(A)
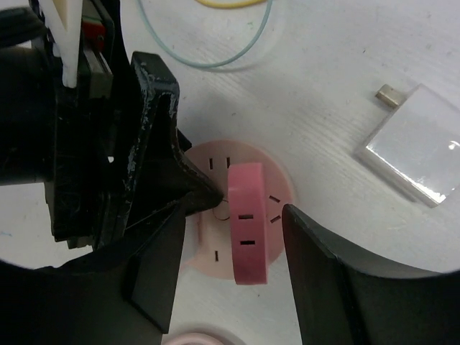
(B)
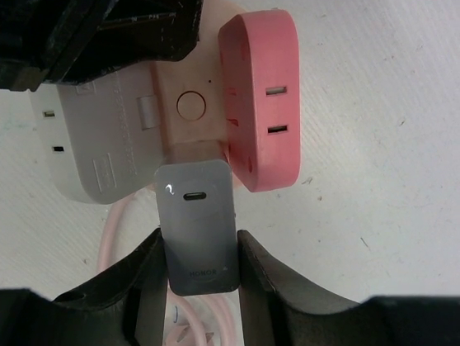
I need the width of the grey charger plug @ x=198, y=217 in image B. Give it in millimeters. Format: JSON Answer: {"value_mm": 28}
